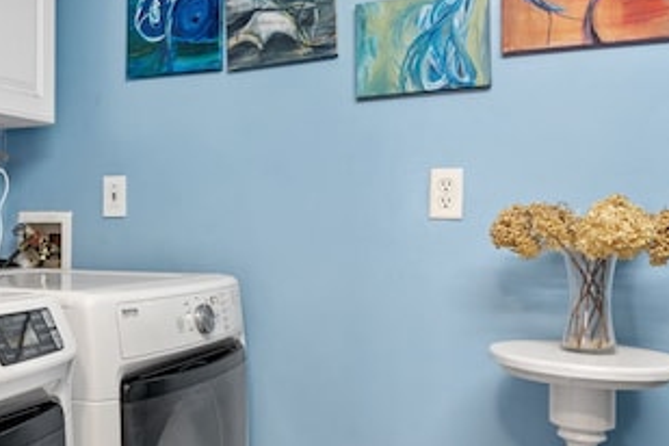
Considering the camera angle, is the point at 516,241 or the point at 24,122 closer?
the point at 516,241

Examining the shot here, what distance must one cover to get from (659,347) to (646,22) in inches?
26.4

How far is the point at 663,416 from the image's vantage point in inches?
65.5

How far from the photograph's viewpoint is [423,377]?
1.81 m

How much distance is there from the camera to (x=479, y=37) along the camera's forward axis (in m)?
1.77

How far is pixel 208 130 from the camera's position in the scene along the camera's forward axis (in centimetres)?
199

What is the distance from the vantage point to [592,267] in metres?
1.53

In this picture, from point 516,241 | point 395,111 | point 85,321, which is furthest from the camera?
point 395,111

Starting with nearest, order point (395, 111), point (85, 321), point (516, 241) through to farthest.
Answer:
point (85, 321)
point (516, 241)
point (395, 111)

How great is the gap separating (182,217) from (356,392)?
25.9 inches

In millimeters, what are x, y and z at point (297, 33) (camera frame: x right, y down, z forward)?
(-101, -487, 1906)

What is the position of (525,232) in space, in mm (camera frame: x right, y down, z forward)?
(364, 19, 1550)

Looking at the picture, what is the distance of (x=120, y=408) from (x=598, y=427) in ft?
2.96

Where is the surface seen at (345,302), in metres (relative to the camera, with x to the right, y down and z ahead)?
(0.02, 0.20, 1.87)

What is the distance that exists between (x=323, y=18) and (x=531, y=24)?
1.60 feet

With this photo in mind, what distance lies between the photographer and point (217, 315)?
65.8 inches

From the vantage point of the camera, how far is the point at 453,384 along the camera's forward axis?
179 centimetres

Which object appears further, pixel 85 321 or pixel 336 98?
pixel 336 98

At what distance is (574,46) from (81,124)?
1334mm

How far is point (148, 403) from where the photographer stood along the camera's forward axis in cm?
136

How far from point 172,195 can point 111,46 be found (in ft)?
1.63

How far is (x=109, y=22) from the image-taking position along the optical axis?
2.11 metres
